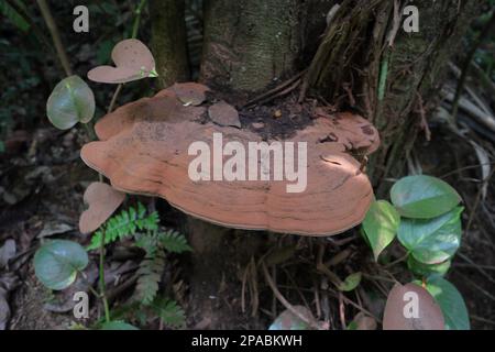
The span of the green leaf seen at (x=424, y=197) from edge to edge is 51 millimetres.
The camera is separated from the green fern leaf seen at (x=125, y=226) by 801 millimetres.
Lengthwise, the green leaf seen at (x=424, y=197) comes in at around 83 millimetres.
